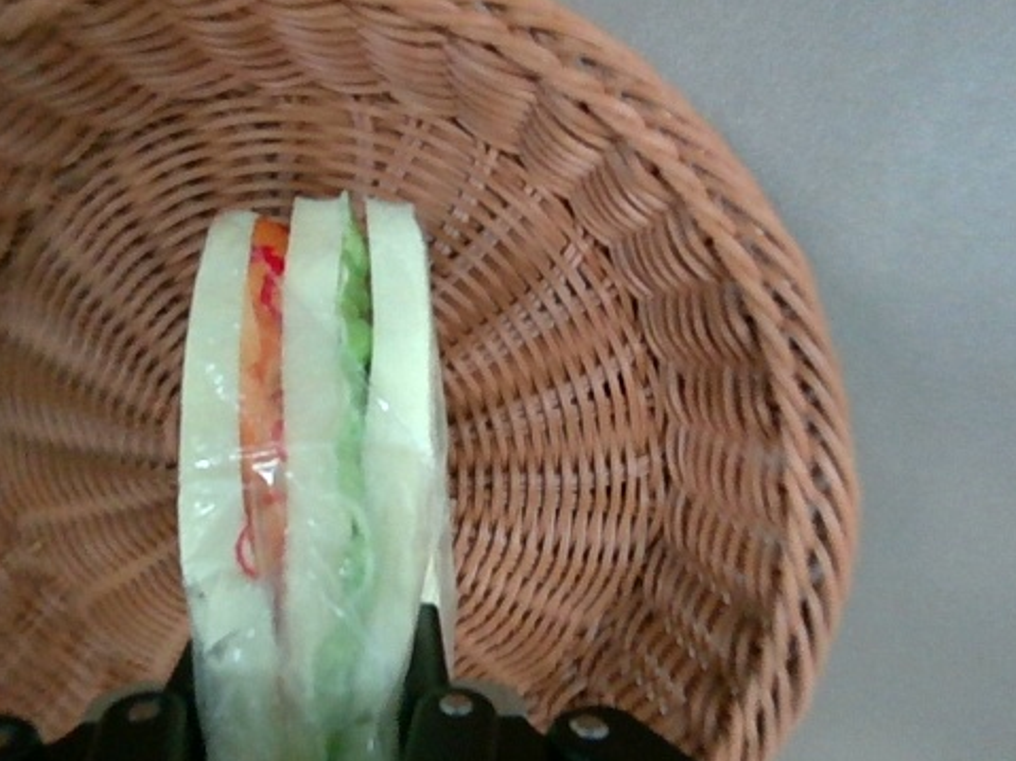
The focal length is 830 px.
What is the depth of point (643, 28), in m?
0.22
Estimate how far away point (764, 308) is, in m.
0.18
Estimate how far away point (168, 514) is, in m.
0.26
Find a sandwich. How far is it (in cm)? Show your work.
Location: (310, 473)
Endpoints: (179, 503), (446, 503)
Size in the image = 446 - 179 = 267 px
Real size: about 4.4 cm
Distance from the camera = focal length * real size / size in the image = 830 * 4.4 / 267 = 13.7 cm
